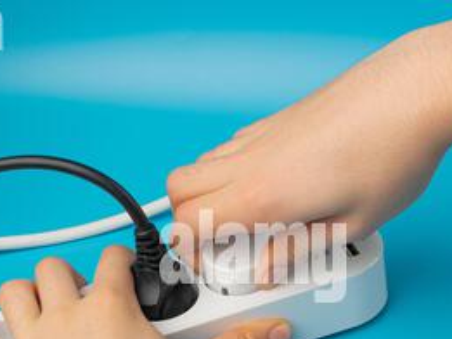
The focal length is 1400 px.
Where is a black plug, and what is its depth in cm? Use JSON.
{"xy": [160, 279], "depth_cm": 77.3}
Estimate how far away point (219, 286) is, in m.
0.784
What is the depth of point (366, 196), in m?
0.731
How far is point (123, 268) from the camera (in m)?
0.772
